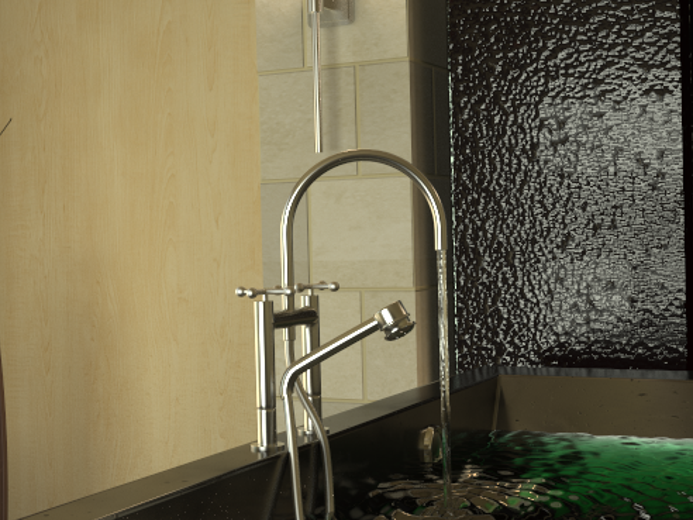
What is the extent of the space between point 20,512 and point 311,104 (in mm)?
1910

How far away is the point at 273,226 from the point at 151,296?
744mm

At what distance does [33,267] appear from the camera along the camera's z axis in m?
4.31

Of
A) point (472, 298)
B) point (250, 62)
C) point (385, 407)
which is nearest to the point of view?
point (385, 407)

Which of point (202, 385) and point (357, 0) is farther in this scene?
point (202, 385)

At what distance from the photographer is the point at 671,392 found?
269 centimetres

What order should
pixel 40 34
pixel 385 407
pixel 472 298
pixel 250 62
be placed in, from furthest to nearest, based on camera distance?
pixel 40 34
pixel 250 62
pixel 472 298
pixel 385 407

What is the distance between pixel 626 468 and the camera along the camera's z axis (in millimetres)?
2316

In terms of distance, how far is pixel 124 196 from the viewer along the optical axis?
4.14 m

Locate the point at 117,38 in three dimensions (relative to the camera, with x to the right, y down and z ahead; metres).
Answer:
(-0.77, -0.74, 4.14)

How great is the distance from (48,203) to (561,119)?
74.7 inches

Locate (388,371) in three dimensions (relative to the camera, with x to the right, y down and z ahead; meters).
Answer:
(0.11, 0.30, 3.43)

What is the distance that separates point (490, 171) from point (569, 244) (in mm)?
280

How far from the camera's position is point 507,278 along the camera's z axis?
3300 millimetres

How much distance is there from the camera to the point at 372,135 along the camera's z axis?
135 inches

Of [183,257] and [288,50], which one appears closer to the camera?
[288,50]

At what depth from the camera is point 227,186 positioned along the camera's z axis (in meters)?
3.98

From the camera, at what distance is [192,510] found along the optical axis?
1.63m

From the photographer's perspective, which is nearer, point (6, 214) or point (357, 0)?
point (357, 0)

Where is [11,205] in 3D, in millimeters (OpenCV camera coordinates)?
(-1184, -195, 4341)

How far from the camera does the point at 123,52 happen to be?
13.6ft

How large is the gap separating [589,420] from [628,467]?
404 mm

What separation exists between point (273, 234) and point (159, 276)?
69cm
